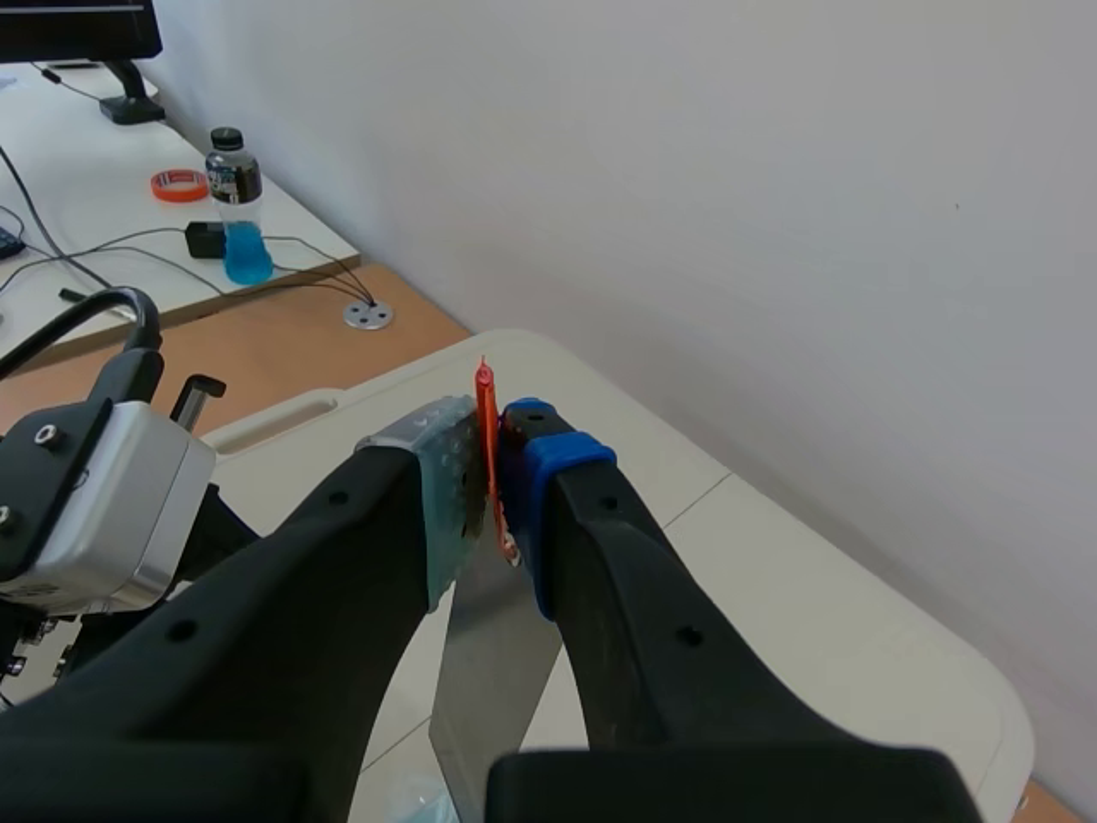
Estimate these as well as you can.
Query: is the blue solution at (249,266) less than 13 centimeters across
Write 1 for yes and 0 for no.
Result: 1
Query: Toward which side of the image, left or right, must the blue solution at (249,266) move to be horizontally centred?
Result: right
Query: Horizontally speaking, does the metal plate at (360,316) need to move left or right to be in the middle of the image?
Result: right
